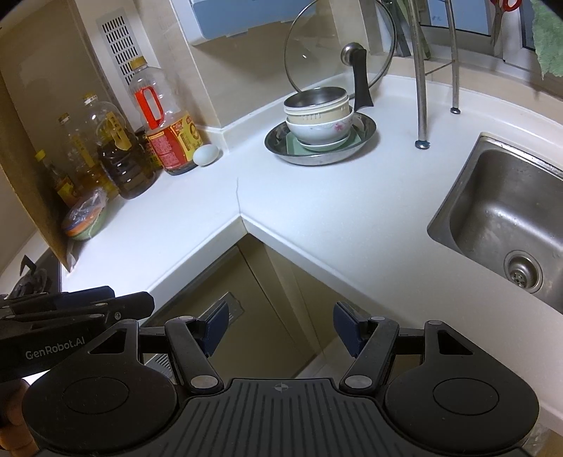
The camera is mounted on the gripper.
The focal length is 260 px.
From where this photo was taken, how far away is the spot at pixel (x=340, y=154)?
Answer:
It's roughly 40.5cm from the lens.
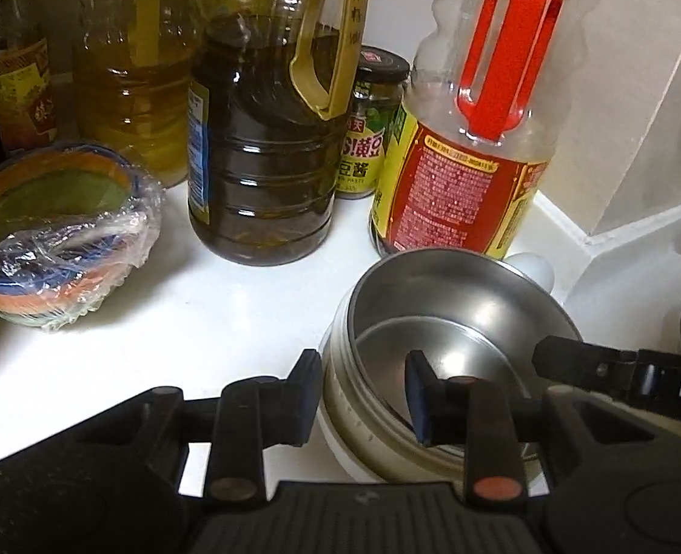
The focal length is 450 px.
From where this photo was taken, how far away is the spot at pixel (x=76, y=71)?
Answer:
It's roughly 27.8cm from the lens.
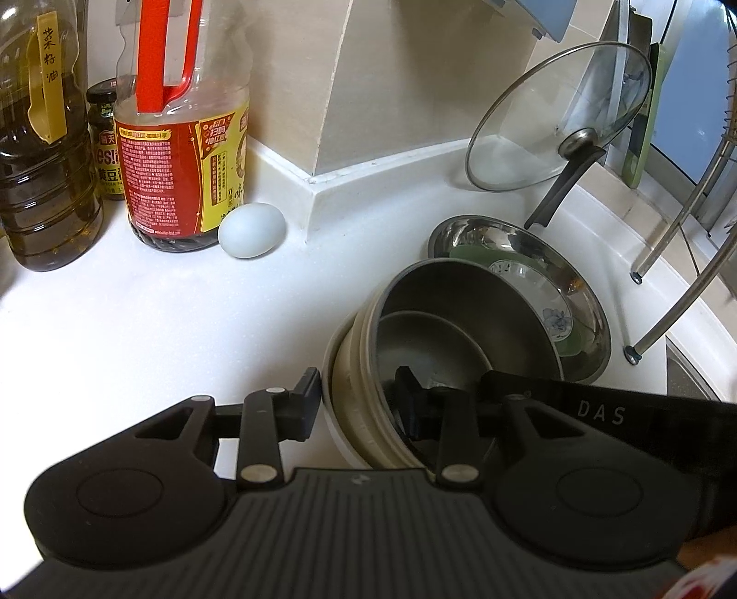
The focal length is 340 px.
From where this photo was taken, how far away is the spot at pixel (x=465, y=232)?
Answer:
It's roughly 33.0cm from the lens.
